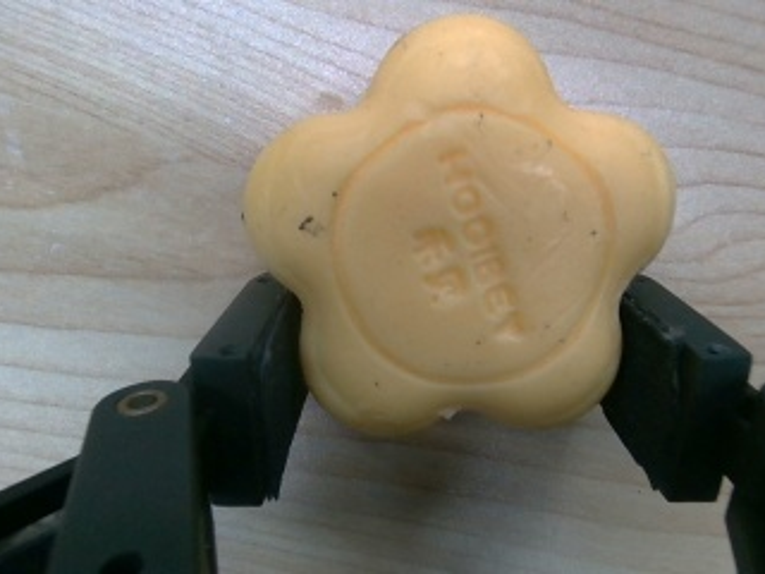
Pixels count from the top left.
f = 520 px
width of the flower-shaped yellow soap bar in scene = 5.5 centimetres
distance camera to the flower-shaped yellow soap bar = 6.2 centimetres
